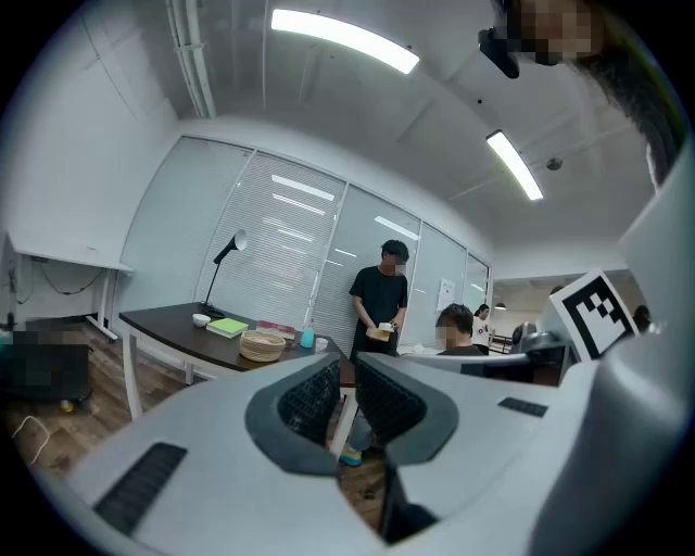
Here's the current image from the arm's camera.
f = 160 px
How far into the scene is pixel x=357, y=300, counting from the camera?
1.48 metres
Which of pixel x=484, y=300 and pixel x=313, y=236 is at the greater distance from the camera?
pixel x=484, y=300
camera to pixel x=468, y=277 distance pls
2.40 metres
Say whether pixel x=468, y=179 is located less than 5 metres from the camera that shot this. Return a boolean.
true
Is pixel x=302, y=155 nearer than 3 metres to the camera or not? Return a boolean.
true
Measure how far pixel x=468, y=179 and pixel x=484, y=300 are from each other.
2.25 metres
